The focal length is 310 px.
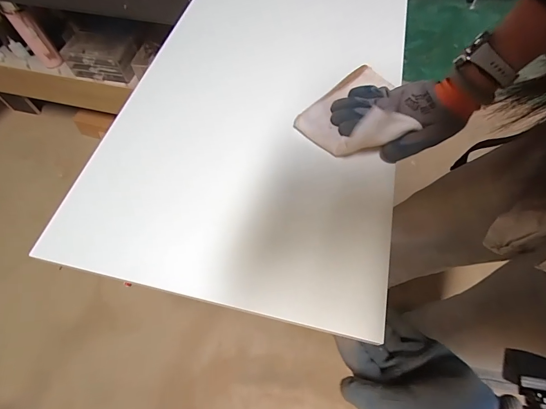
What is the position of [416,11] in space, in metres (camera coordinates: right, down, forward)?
(1.014, -1.360, 2.183)

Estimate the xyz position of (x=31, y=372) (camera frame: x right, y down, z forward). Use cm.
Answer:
(-75.9, 52.6, 97.5)

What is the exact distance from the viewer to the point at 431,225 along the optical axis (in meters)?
0.669

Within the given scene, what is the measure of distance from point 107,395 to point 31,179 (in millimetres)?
972

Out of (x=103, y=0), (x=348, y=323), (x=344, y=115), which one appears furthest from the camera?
(x=103, y=0)

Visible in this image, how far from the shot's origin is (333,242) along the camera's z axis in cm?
37.1

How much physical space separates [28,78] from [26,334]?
0.949 meters

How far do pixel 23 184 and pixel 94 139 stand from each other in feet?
1.107

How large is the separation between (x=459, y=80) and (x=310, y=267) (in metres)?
0.281

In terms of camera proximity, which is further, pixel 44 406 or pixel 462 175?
pixel 44 406

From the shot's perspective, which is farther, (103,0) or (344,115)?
(103,0)

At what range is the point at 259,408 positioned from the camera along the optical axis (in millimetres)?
936

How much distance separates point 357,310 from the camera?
0.325 m

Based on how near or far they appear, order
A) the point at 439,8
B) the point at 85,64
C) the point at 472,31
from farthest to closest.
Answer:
the point at 439,8
the point at 472,31
the point at 85,64

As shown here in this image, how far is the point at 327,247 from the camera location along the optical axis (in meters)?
0.369

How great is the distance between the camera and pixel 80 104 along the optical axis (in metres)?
1.310

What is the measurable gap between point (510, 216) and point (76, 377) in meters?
1.194

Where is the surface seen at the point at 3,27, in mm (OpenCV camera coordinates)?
(-977, -640, 1124)

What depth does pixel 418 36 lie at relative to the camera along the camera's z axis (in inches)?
76.07

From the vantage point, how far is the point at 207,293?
336 mm

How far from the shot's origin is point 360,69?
0.467 metres

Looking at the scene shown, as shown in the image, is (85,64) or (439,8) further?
(439,8)

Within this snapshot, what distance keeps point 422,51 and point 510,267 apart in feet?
5.955
